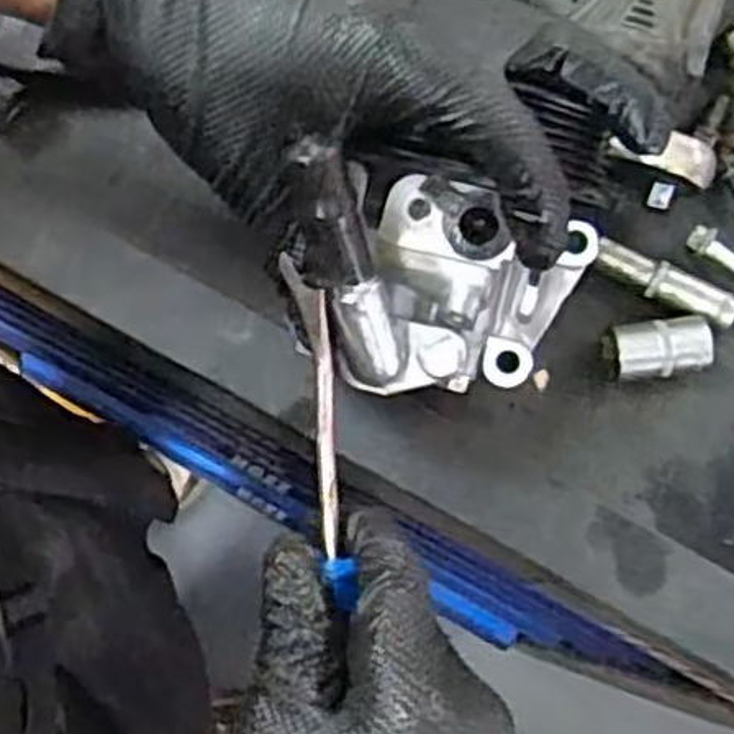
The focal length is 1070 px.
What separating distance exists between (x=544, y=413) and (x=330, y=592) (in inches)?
6.16

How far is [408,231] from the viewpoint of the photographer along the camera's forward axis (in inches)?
13.72

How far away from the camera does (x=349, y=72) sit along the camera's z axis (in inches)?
12.05

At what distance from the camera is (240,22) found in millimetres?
302

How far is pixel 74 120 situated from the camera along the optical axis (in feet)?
1.482

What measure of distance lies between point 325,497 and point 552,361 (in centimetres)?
15.6

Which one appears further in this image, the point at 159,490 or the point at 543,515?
the point at 159,490

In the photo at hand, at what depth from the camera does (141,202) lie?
1.512 feet

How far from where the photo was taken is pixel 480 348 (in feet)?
1.210

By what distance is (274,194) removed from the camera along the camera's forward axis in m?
0.317

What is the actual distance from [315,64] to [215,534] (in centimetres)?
102.4

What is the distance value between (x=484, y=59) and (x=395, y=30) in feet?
0.097

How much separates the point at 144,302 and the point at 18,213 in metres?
0.063

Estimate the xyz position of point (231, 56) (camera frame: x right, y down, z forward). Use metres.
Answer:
(-0.039, -0.089, 0.303)

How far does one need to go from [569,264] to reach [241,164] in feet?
0.489

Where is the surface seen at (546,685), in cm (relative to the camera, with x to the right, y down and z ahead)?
(20.2, 36.0, 123.1)

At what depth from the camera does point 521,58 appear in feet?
1.062

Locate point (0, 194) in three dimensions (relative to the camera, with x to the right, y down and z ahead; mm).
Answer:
(-148, -70, 423)

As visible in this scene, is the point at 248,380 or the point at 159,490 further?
the point at 159,490

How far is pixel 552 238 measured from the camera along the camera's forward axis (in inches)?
13.19
